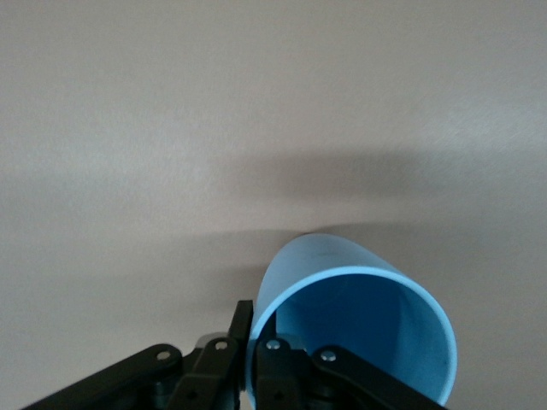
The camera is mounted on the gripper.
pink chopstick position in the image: Not in this picture.
depth reading for the spot at column 514, row 26: 21 centimetres.
the blue cup near column 349, row 320 ↔ the spot at column 413, row 359 distance: 6 centimetres.
